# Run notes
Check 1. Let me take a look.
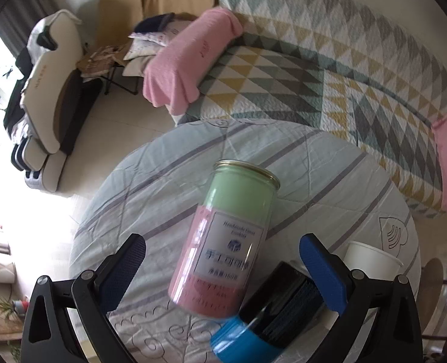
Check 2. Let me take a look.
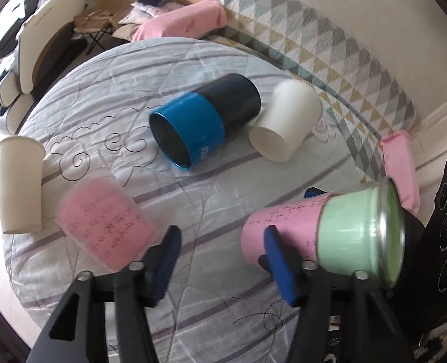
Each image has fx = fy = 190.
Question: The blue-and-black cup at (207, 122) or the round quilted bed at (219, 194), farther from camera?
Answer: round quilted bed

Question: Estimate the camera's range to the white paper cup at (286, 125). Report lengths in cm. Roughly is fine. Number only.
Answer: 18

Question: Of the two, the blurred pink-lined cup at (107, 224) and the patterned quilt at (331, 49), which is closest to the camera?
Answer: blurred pink-lined cup

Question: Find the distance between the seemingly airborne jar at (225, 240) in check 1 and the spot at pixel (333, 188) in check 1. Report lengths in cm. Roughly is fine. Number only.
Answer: 15

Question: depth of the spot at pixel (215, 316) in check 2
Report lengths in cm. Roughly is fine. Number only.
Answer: 14

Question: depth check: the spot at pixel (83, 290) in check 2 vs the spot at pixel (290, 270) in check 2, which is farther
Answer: spot at pixel (290, 270) in check 2

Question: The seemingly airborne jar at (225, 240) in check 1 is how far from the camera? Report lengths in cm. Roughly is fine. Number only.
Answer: 13

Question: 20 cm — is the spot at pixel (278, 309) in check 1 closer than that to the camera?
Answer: Yes

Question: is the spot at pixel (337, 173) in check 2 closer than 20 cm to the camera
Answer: No

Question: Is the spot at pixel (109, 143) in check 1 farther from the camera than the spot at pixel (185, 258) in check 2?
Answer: Yes

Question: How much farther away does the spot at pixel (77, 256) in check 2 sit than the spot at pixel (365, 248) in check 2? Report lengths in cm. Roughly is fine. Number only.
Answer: 6

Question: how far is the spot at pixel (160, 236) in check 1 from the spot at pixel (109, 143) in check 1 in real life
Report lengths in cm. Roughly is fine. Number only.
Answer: 124

